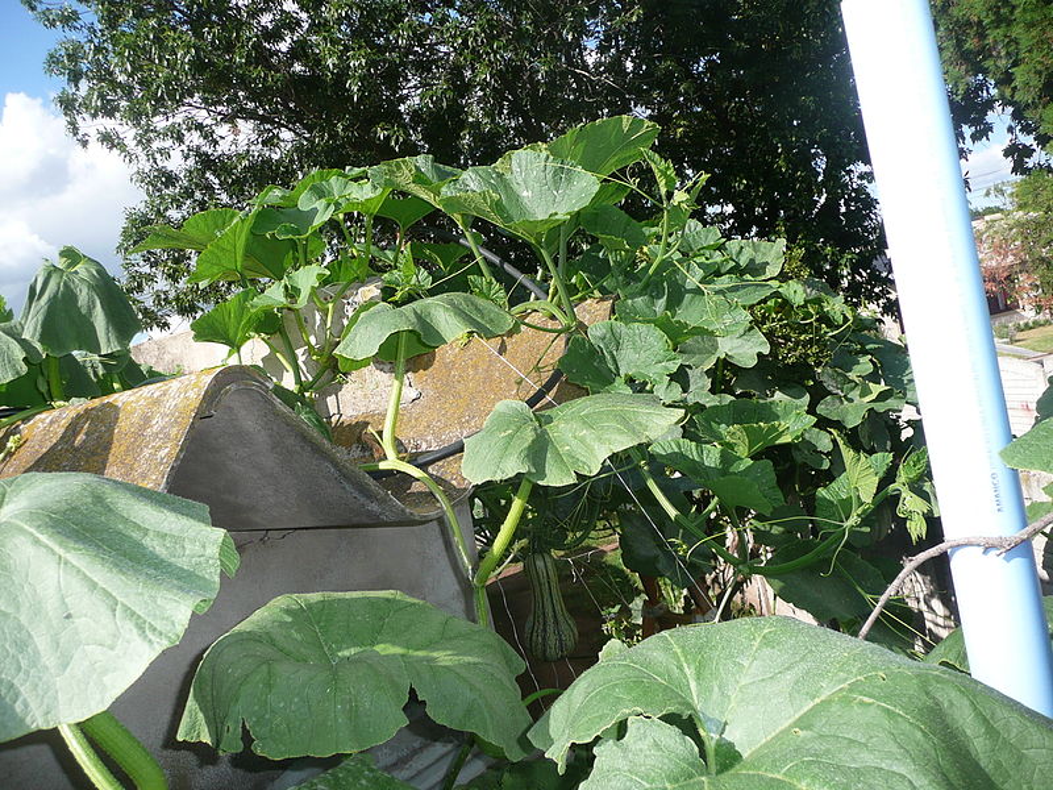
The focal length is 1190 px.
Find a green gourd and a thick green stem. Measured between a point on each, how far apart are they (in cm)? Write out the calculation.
Green gourd: at (548, 611), depth ≈ 222.5 cm
Thick green stem: at (500, 547), depth ≈ 166.1 cm
Offset in the image plane ≈ 20.8 cm
Depth offset = 222.5 - 166.1 = 56.4 cm
Total distance = √(offset in the image plane² + depth offset²) = √(20.8² + 56.4²) = 60.1 cm
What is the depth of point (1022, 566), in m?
1.06
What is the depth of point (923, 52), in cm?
105.8
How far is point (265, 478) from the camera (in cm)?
149.3
